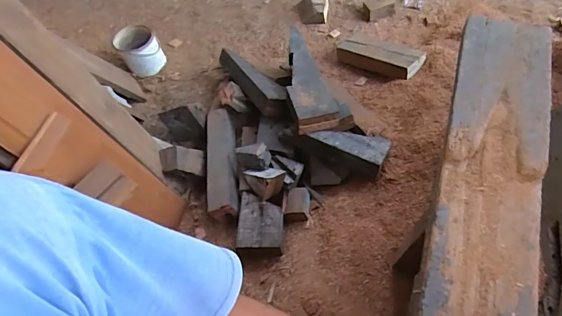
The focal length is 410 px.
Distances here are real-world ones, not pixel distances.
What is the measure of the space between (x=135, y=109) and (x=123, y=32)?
35.3 cm

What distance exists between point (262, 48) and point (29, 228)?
1810 millimetres

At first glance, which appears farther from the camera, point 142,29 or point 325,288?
point 142,29

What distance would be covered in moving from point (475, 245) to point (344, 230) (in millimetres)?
736

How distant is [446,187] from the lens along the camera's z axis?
72.4cm

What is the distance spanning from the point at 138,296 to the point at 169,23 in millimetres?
2078

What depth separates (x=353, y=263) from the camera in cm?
132.6

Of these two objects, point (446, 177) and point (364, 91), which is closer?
point (446, 177)

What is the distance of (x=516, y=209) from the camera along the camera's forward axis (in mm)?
688

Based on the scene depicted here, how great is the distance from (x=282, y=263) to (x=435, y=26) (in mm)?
1338

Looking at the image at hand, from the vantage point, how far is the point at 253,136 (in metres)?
1.62

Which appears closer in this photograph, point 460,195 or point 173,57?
point 460,195

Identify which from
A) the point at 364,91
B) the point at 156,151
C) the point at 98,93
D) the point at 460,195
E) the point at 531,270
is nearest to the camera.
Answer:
the point at 531,270

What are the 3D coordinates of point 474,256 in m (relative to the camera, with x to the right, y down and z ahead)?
(0.329, 0.168, 0.661)

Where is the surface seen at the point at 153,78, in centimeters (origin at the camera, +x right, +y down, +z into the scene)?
(-55.1, -35.3, 189.4)

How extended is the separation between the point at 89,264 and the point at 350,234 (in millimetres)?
1191

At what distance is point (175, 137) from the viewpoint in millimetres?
1670

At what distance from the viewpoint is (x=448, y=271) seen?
65.4 cm

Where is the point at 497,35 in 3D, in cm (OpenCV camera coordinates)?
(48.1, -27.2, 85.2)

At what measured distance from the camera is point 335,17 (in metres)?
1.99

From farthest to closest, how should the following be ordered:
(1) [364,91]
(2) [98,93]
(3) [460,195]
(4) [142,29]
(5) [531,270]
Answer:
(4) [142,29]
(1) [364,91]
(2) [98,93]
(3) [460,195]
(5) [531,270]

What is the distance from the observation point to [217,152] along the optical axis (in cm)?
152.0

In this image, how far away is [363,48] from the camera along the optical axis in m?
1.74
